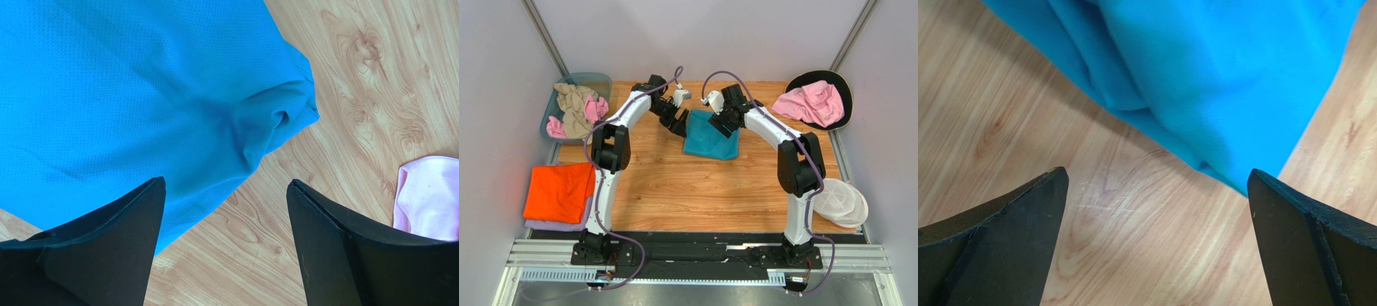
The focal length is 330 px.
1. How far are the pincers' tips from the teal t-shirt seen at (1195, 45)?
6.1 centimeters
